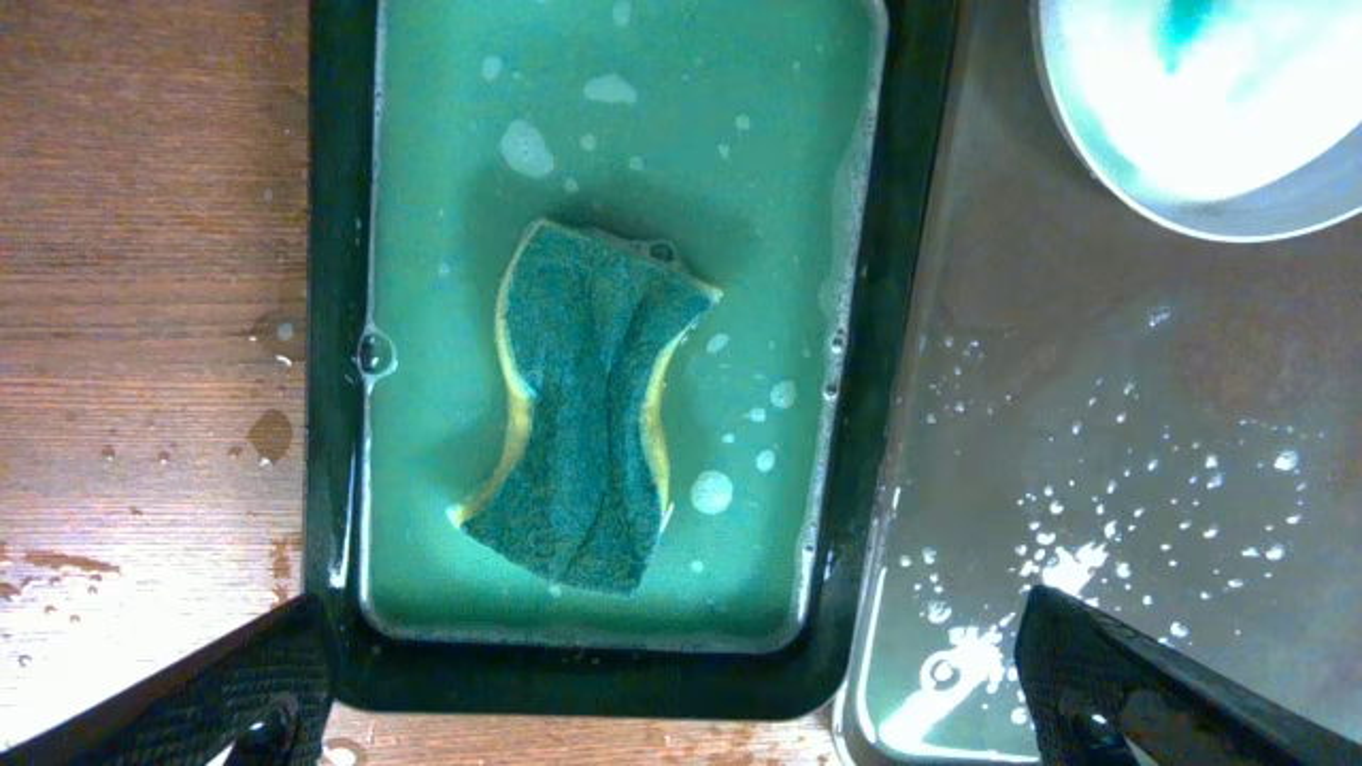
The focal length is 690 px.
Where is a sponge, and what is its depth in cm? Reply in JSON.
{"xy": [586, 415], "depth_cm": 23.4}
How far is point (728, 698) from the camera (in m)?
0.272
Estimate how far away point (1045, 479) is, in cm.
28.7
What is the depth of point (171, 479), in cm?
25.1
